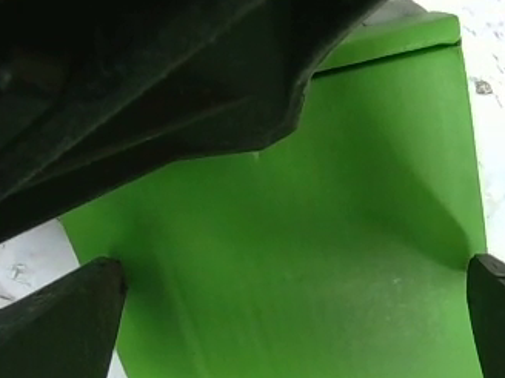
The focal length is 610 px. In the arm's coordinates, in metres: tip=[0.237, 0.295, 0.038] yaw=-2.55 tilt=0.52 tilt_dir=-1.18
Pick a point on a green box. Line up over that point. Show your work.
Green box: pixel (297, 351)
Spot straight below the gripper: (291, 265)
Offset right in the image ≈ 0.001 m
Offset up in the image ≈ -0.025 m
Image right, in the arm's axes = (cos(yaw), sin(yaw)) = (cos(-2.55), sin(-2.55)) = (-0.830, -0.558)
Image up, in the arm's axes = (-sin(yaw), cos(yaw)) = (0.558, -0.830)
Move = offset right * image right + offset up * image up = 0.001 * (-0.830, -0.558) + (-0.025) * (0.558, -0.830) = (-0.015, 0.020) m
Target = tip + move = (0.237, 0.295) + (-0.015, 0.020) = (0.222, 0.315) m
Length of the move = sqrt((-0.015)^2 + 0.020^2) = 0.025 m
Lined up already (within 0.02 m)? 0.025 >= 0.02, so no
